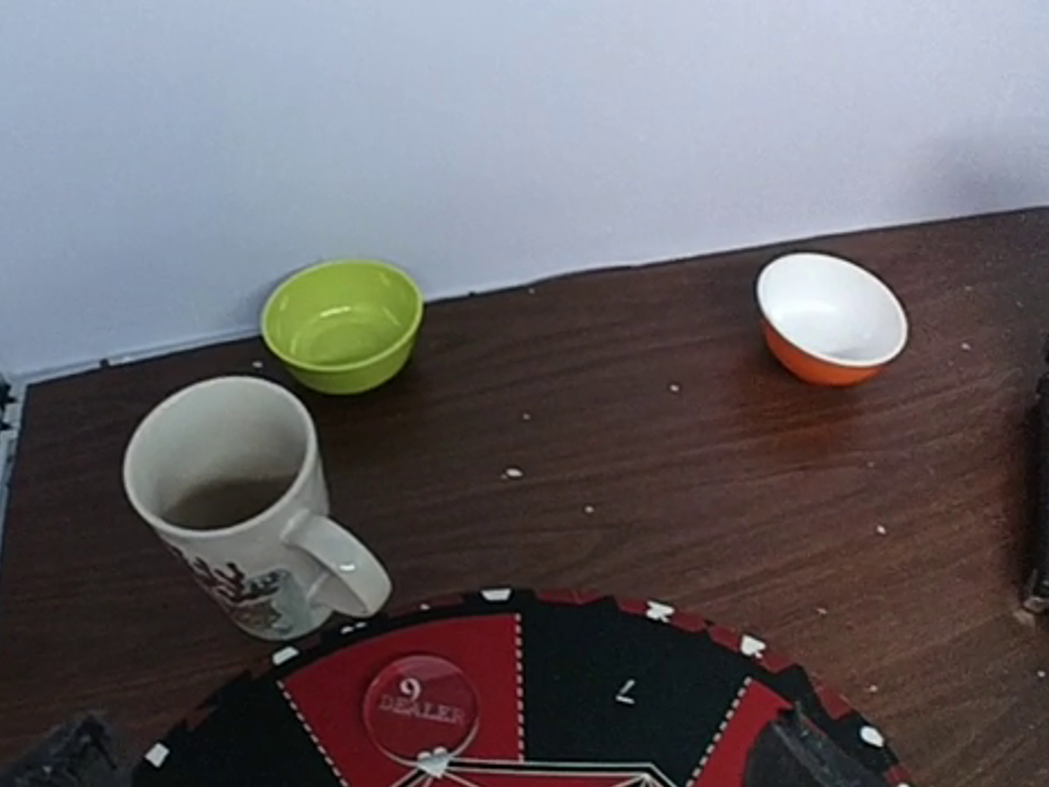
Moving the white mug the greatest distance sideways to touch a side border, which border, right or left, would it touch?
Right
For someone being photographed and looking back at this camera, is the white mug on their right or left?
Right
